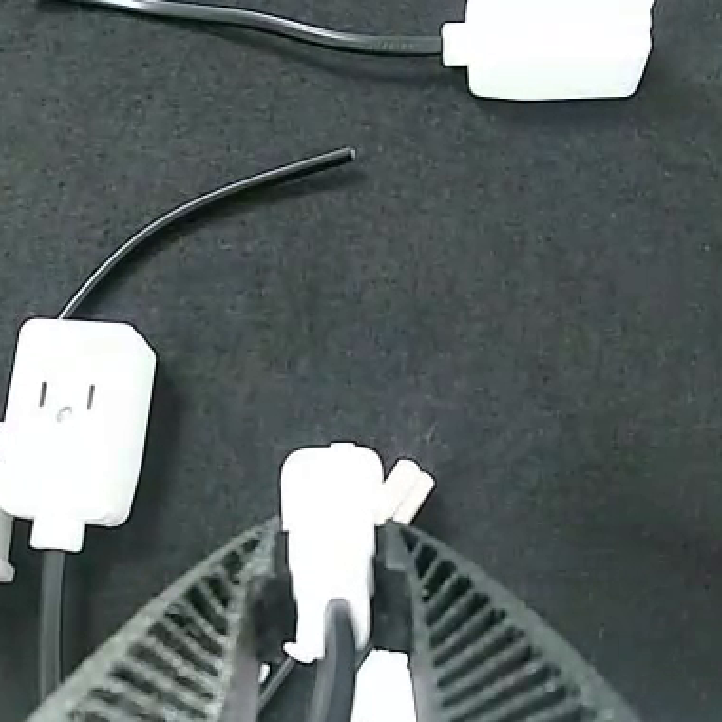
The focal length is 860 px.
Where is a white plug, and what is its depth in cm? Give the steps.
Location: (565, 44)
Opposite edges: (443, 46), (650, 46)
Size in the image = 650 - 443 = 207 px
Physical size ~ 5.7 cm
Depth = focal length * physical size / size in the image = 860 * 5.7 / 207 = 23.7 cm
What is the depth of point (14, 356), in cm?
23.5
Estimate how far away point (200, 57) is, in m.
0.261
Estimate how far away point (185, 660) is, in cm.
10.0
